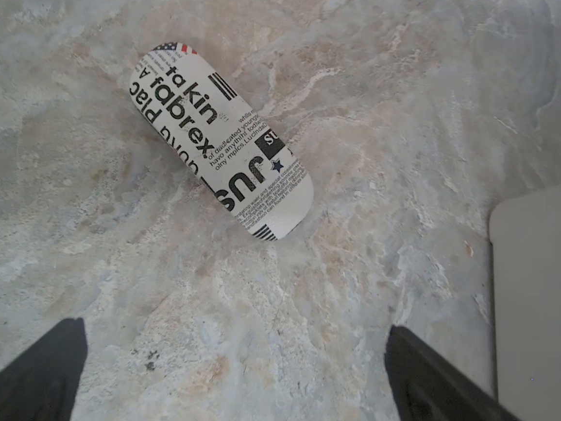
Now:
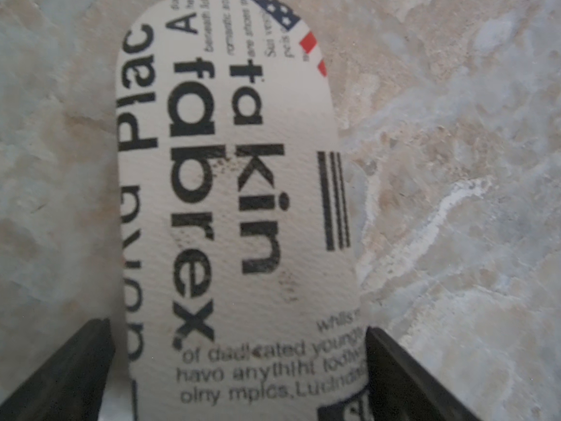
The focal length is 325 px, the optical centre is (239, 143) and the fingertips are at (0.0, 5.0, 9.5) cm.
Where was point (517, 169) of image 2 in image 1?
[356, 62]
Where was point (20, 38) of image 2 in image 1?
[120, 30]
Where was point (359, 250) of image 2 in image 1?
[266, 99]
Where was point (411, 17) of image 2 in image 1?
[285, 1]
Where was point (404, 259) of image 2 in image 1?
[291, 103]
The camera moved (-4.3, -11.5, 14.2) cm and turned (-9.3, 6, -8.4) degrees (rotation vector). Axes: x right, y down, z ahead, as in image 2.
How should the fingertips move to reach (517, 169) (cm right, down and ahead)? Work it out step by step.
Match in image 1: (356, 62)
Lens distortion: small
Corrected for the turn = (356, 62) rotated by (9.3, -6, 8.4) degrees = (338, 23)
Disparity in x = 338 − 517 = -179 px
Pixels from centre = 338 − 239 = 99 px
Depth = (focal length × move right − pixels from centre × move ahead) ÷ disparity = (325 × (-4.3) − 99 × 14.2) ÷ (-179) = (-1397.5 − 1405.8) ÷ (-179) = -2803.3 ÷ (-179) = 15.7 cm
Right of the camera ≈ 13.5 cm
Down from the camera ≈ 1.1 cm
Offset = (right, down, depth) − fingertips = (13.5, 1.1, 15.7) − (0.0, 5.0, 9.5) = (13.5, -3.9, 6.2) cm
Would closing now pinch that exact spot? no
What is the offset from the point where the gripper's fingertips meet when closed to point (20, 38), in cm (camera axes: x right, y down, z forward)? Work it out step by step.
Match in image 1: (120, 30)
Lens distortion: small, but non-square pixels can throw off triangulation
Depth ≈ 9.8 cm
Right of the camera ≈ -6.6 cm
Down from the camera ≈ -3.0 cm
Offset = (right, down, depth) − fingertips = (-6.6, -3.0, 9.8) − (0.0, 5.0, 9.5) = (-6.6, -8.0, 0.3) cm
Would closing now pinch that exact spot? no
